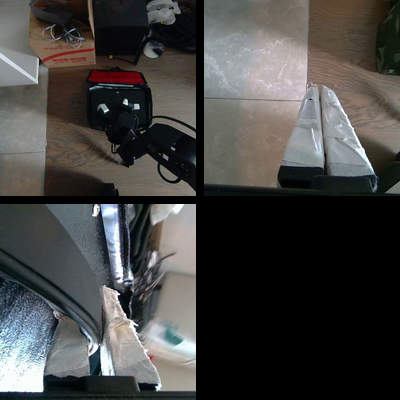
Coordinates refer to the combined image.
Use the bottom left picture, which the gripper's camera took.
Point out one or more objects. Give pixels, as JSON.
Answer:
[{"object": "case", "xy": [52, 253]}]

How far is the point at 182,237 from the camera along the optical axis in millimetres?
891

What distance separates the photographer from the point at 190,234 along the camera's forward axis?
0.872 m

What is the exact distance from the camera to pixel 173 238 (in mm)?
900

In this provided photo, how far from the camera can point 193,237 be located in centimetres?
87.0
